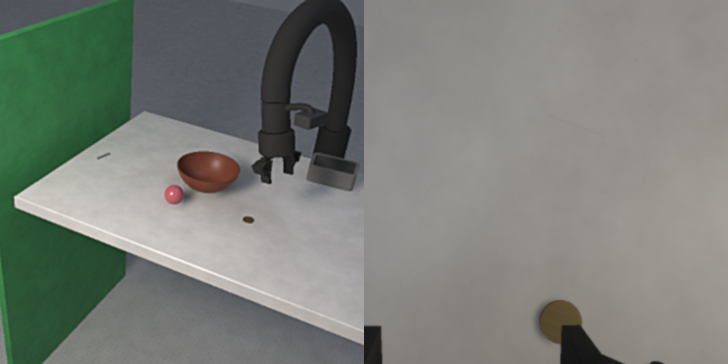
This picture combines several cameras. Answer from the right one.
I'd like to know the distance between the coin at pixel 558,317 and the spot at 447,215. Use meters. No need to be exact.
Best guess: 0.09 meters.
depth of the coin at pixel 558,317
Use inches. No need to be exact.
Its depth is about 9 inches.
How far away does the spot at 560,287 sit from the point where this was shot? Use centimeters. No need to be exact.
23 centimeters.
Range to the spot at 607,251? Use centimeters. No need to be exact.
Roughly 24 centimeters.
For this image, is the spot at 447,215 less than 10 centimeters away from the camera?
No.
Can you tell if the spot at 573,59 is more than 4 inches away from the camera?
Yes.
